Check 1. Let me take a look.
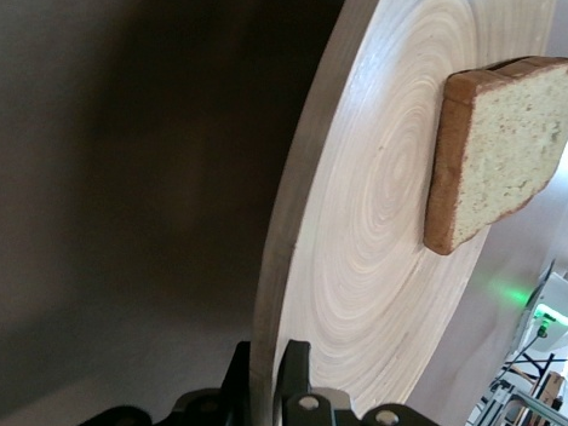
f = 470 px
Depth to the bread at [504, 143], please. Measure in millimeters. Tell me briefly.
267 mm.
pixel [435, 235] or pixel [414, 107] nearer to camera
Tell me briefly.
Should be pixel [414, 107].
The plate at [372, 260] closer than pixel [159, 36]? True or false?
False.
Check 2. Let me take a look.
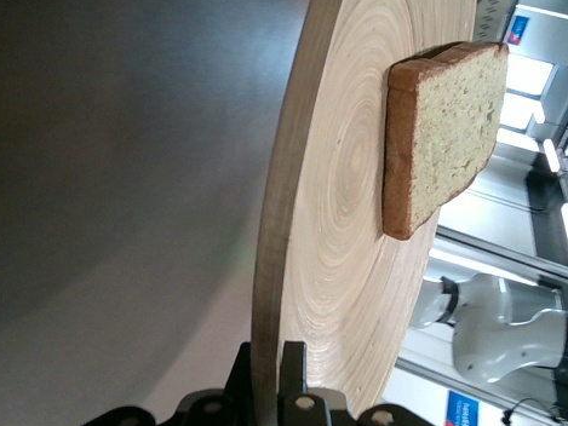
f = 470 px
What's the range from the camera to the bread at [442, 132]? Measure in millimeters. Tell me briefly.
Roughly 243 mm.
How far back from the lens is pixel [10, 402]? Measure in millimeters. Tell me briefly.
Looks like 191 mm.
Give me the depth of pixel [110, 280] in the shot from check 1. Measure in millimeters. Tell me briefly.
Roughly 161 mm from the viewpoint.
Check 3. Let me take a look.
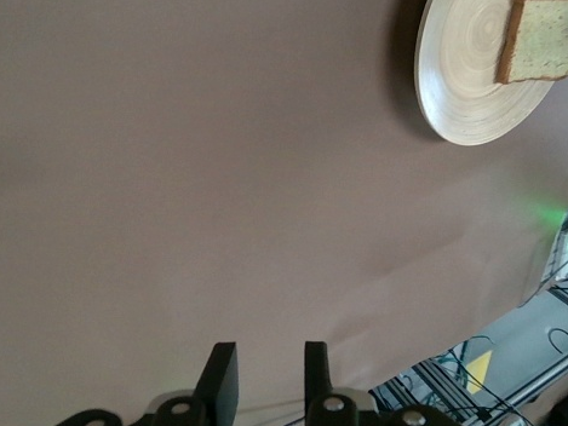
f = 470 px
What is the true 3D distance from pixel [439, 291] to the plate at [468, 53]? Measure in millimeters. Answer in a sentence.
I get 474 mm.
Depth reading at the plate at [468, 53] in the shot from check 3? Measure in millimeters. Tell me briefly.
Somewhere near 577 mm.
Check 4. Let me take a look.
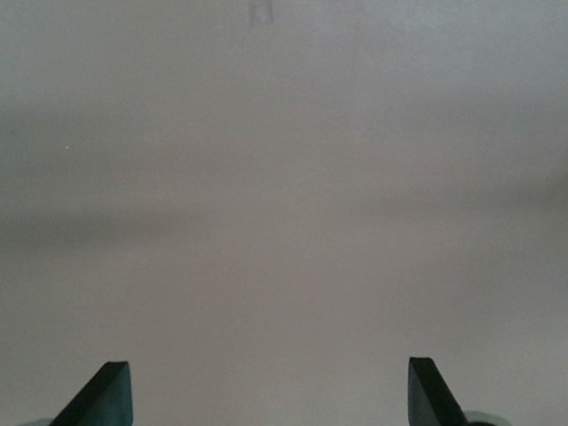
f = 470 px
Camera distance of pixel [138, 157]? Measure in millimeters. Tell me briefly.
Approximately 460 mm.
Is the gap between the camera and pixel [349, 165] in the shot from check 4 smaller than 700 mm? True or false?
True.
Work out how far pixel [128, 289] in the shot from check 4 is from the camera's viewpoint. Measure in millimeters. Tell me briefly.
505 mm or so.
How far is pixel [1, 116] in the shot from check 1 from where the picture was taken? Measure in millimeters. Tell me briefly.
Around 117 mm.
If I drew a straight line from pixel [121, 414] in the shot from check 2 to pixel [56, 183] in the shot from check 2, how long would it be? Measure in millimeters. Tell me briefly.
94 mm
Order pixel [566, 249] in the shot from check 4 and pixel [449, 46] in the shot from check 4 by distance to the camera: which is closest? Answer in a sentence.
Pixel [449, 46] in the shot from check 4 is the nearer one.
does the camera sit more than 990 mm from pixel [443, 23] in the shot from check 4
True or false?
False.
